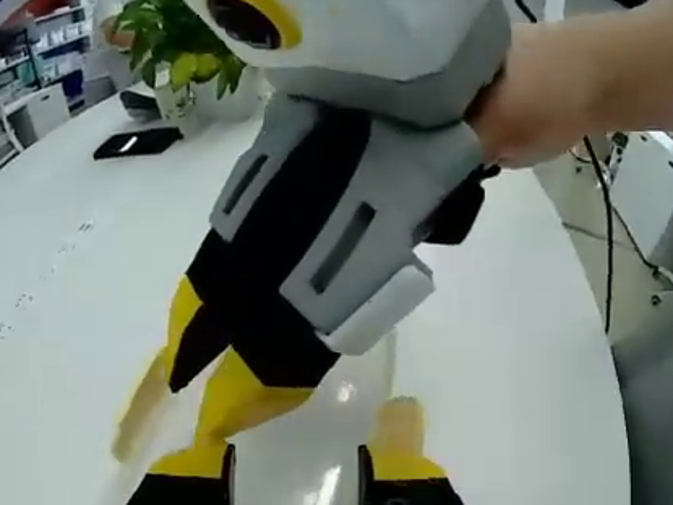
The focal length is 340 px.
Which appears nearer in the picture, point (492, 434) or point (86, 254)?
point (492, 434)

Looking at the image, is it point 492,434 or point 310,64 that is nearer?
point 310,64

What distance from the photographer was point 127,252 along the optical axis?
0.311 metres

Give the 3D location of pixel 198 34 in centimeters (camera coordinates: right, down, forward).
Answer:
(-20.7, -35.8, 44.0)

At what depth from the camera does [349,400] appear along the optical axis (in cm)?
21.4

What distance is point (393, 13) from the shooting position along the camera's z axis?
5.2 centimetres

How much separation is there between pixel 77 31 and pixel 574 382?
6170 millimetres

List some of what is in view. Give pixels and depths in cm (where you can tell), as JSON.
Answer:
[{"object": "clear container", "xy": [304, 492]}, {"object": "dark phone", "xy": [127, 143], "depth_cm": 51.9}]

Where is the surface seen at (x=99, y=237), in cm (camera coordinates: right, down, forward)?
(-27.2, -2.4, 32.9)

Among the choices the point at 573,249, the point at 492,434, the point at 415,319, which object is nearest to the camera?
the point at 492,434

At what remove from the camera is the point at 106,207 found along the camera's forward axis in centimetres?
37.7

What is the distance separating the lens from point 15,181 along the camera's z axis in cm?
47.4

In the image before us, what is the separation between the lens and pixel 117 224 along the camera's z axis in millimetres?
347

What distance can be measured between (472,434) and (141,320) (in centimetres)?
27.1

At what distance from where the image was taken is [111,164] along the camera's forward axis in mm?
475

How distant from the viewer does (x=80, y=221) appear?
355mm

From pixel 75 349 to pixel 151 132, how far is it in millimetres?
463

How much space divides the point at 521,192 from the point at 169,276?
1.544 feet
